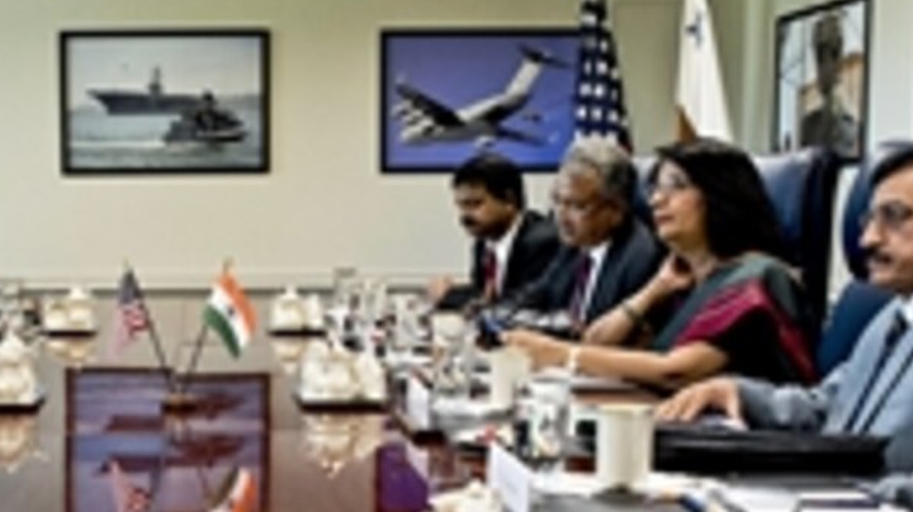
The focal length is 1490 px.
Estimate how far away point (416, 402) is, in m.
2.402
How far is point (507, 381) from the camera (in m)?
2.453
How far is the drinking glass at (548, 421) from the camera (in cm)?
191.8
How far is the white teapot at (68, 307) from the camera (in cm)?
416.4
